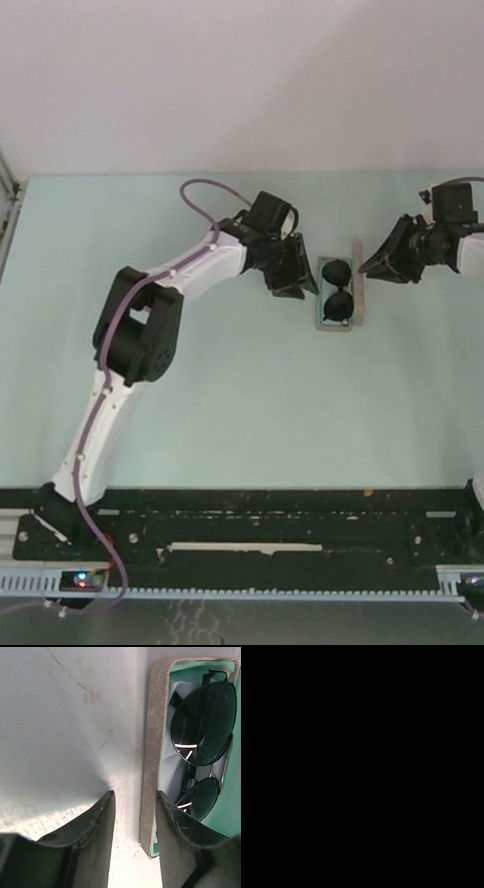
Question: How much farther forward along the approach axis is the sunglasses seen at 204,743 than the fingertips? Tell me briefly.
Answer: 27mm.

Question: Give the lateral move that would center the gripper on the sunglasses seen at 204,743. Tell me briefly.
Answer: From here, 48mm right.

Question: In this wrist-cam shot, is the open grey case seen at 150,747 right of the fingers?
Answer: yes

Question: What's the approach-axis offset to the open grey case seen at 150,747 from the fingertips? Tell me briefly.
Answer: About 19mm, forward only.

